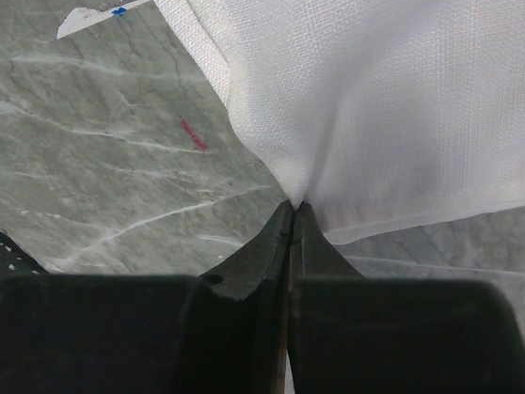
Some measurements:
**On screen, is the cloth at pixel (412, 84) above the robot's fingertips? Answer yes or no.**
Yes

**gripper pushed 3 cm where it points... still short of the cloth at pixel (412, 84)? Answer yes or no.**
No

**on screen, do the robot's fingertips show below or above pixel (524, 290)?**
Above

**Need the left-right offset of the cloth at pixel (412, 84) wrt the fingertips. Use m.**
Right: 0.039 m

